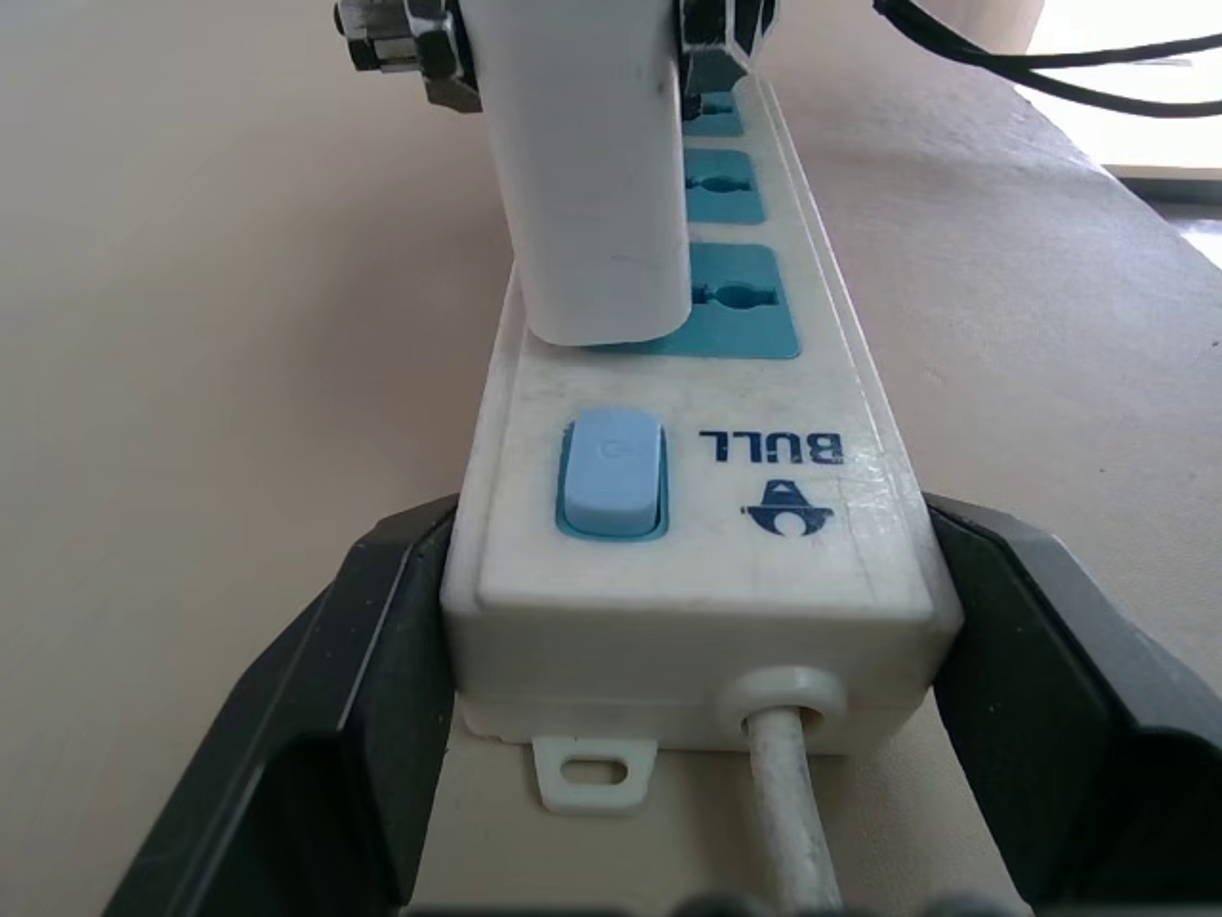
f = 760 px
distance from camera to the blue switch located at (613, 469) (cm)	8.9
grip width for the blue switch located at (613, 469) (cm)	1.2
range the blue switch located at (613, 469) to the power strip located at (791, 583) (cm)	2.4
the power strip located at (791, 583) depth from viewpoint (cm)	8.2
